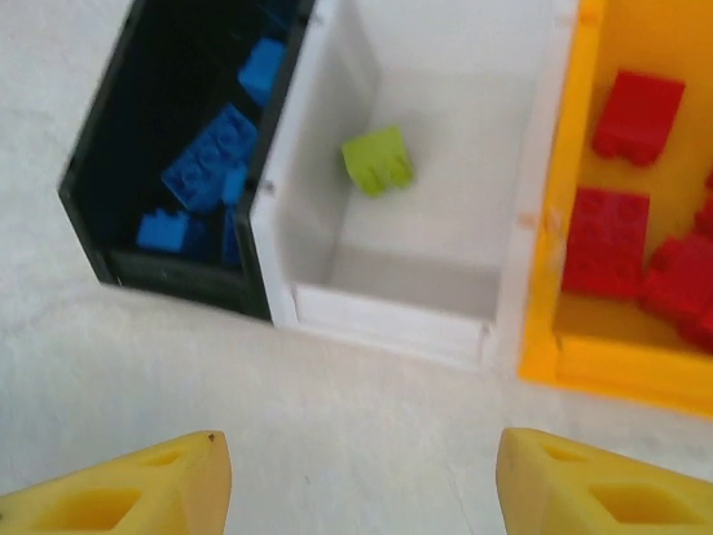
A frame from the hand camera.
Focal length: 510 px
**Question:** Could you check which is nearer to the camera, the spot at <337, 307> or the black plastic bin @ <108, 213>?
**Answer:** The spot at <337, 307>

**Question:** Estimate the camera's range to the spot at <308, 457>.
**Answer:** 10.6 in

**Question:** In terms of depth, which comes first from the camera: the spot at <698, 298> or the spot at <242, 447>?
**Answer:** The spot at <698, 298>

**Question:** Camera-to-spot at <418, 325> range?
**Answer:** 9.0 in

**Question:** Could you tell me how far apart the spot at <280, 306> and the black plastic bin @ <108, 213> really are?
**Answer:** 4.8 in

